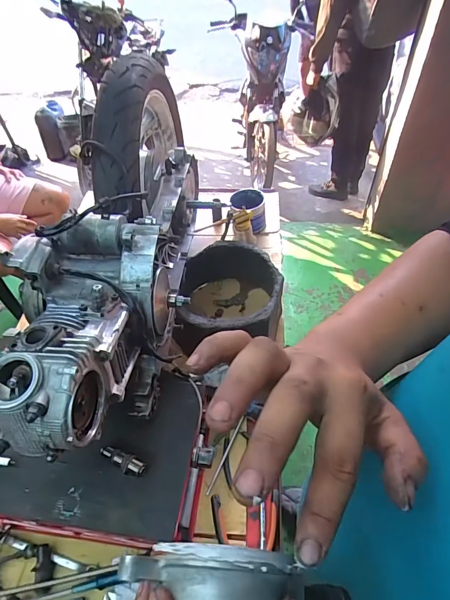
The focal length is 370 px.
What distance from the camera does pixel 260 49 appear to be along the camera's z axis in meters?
2.116

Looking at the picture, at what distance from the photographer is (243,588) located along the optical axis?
0.173m

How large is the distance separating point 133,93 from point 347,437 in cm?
65.0

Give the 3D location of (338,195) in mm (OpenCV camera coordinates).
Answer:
(748, -688, 2446)

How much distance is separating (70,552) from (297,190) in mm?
2416

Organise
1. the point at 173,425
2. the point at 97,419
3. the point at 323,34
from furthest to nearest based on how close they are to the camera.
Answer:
the point at 323,34 → the point at 173,425 → the point at 97,419

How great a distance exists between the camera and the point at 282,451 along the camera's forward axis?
0.156 meters

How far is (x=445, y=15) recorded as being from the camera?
144.4 centimetres

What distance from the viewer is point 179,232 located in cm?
82.7

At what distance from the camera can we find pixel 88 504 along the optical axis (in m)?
0.503

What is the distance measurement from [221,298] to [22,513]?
1.919ft

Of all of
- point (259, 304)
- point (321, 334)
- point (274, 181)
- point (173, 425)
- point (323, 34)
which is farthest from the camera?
point (274, 181)

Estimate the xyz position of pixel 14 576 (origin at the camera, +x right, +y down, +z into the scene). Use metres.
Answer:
(-0.338, 0.443, 0.595)

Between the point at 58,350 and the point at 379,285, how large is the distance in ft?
1.090

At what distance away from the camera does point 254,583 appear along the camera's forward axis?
175 millimetres

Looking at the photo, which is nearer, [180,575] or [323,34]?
[180,575]

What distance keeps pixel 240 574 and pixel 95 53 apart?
8.210 feet

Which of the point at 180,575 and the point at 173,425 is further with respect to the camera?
the point at 173,425

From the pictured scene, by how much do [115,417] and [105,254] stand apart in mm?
247

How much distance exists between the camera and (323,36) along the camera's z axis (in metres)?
1.809

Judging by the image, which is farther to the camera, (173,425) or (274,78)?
(274,78)

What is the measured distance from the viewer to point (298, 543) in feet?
0.600

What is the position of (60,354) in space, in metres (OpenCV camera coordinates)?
(-0.172, 0.057, 0.389)
